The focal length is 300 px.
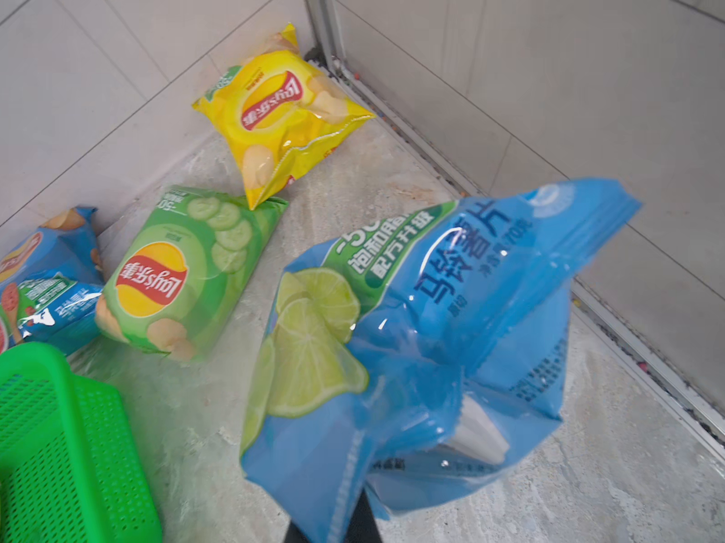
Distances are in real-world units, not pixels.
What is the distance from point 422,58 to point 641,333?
0.318 meters

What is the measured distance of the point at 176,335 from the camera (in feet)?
0.897

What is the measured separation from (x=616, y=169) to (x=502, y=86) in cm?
10.5

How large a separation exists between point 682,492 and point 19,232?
2.403 feet

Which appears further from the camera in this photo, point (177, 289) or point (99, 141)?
point (99, 141)

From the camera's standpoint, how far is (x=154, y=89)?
14.51 inches

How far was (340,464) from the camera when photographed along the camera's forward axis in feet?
0.215

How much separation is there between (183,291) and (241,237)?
0.077 m

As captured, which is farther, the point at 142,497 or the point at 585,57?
the point at 142,497

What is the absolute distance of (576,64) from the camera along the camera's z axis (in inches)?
8.56

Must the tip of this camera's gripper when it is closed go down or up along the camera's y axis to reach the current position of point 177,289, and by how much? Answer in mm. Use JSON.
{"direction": "up", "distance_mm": 38}

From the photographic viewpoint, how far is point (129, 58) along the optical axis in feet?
1.095

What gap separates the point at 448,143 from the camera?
0.377m

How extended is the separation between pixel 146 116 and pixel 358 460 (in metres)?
0.482

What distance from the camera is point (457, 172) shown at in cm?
38.2

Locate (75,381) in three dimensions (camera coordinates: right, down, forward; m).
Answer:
(-0.290, 0.103, 0.273)

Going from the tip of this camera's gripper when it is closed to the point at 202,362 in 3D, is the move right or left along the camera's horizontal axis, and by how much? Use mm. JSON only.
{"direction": "left", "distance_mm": 176}

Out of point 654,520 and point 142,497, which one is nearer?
point 654,520

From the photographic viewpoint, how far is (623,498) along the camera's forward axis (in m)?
0.242

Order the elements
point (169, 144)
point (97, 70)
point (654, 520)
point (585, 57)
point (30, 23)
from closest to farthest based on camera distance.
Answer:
point (585, 57) < point (654, 520) < point (30, 23) < point (97, 70) < point (169, 144)

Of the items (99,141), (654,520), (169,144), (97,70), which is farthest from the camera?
(169,144)

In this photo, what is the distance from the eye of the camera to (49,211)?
37.4cm

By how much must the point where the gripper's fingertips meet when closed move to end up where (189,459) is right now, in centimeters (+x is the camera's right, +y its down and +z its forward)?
(-17.4, 13.1, 20.5)

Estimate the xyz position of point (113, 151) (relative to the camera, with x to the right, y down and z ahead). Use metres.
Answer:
(-0.335, -0.149, 0.381)

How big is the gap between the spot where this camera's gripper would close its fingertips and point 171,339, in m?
0.251

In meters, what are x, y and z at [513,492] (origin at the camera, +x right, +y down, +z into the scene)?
(0.120, 0.166, 0.252)

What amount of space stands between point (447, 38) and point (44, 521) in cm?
63.0
